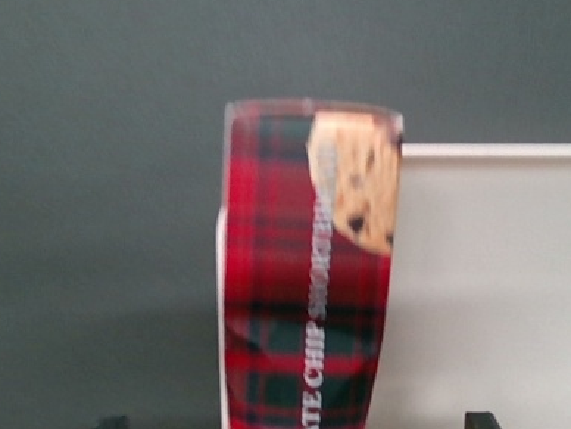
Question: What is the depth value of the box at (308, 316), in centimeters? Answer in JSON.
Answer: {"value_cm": 11.8}

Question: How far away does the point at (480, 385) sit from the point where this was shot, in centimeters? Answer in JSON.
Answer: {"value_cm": 19.1}

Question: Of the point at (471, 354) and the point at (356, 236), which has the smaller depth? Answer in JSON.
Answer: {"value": "point at (356, 236)"}

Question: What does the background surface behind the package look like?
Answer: It is a plain, dark grey-green surface, with a pale panel on the right.

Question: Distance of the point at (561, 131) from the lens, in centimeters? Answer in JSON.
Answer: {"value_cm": 18.6}

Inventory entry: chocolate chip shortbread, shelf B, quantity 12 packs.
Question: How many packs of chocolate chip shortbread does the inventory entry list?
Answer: The entry lists 12 packs.

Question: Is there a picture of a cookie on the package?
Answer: Yes, there is.

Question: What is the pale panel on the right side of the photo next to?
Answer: The pale panel is next to a tartan shortbread package.

